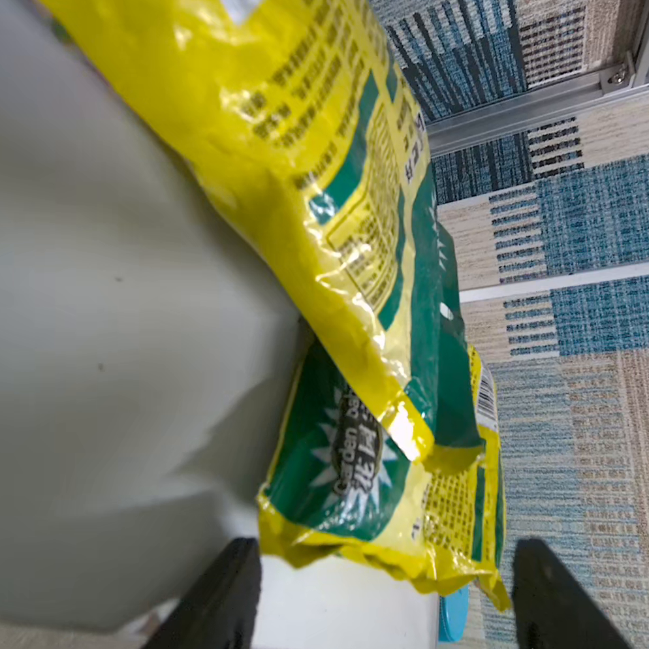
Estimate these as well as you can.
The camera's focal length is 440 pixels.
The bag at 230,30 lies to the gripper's left.
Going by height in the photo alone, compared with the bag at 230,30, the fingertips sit lower.
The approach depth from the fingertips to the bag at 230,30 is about 1.7 centimetres.
